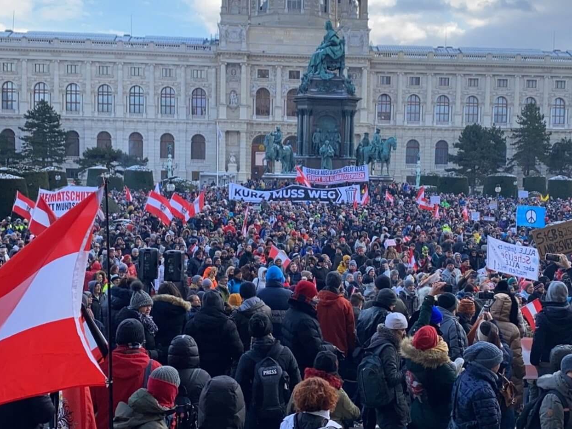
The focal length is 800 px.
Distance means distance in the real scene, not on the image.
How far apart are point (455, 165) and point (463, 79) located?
821 centimetres

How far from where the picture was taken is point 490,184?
5001 centimetres

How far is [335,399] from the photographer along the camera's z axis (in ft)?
16.4

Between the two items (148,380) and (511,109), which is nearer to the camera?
(148,380)

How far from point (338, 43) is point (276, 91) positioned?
31.0 meters

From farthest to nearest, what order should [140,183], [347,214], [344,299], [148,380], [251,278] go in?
[140,183]
[347,214]
[251,278]
[344,299]
[148,380]

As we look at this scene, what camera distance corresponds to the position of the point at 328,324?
8.03 m

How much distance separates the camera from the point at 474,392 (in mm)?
5344

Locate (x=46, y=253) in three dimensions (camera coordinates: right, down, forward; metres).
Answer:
(-1.41, 0.23, 4.71)

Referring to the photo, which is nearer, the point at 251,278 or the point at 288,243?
the point at 251,278

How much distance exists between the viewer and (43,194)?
15.9 m

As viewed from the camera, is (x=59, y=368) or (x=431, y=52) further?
(x=431, y=52)

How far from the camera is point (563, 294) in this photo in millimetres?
7585

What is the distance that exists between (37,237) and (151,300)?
279 centimetres

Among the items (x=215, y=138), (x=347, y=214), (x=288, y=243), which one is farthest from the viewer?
(x=215, y=138)

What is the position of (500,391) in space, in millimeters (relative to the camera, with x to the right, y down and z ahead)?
(1545, 1272, 5729)

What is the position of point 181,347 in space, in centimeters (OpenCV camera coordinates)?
(-78, 99, 593)

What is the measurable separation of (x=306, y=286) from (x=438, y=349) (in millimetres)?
1791

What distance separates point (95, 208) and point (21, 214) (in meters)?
15.8

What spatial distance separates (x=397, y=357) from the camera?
6483 mm

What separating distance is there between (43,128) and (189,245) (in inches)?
1920

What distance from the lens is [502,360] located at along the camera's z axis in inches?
247

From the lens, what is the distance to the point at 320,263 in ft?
44.3
